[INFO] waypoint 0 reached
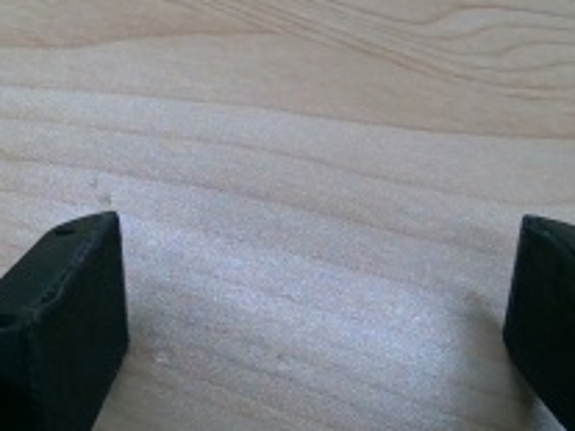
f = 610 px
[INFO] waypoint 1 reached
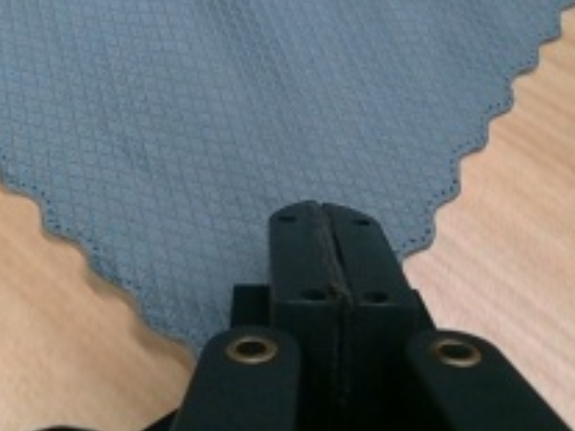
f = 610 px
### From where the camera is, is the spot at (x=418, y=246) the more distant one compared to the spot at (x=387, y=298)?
Yes

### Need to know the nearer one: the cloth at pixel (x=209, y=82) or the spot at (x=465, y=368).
The spot at (x=465, y=368)

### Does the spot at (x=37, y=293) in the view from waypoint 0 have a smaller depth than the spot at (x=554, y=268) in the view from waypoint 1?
Yes

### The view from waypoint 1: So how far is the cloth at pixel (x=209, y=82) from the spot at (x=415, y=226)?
About 2.1 inches

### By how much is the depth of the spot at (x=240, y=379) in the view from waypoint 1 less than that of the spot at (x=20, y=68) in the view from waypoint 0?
2.6 inches

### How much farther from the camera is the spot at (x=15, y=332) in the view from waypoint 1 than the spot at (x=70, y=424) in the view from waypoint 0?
1.3 inches

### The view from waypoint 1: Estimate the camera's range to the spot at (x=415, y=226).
About 4.8 inches

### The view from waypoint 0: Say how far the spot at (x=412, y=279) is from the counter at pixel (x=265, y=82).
About 2.1 inches

